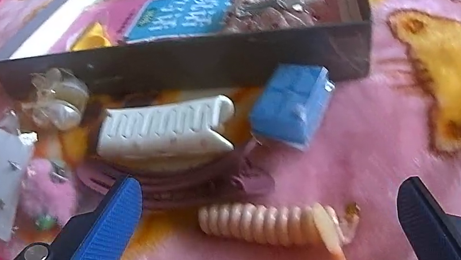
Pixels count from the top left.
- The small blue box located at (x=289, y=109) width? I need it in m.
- 0.03 meters
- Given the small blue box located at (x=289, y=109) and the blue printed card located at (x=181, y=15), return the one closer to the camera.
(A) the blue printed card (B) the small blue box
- B
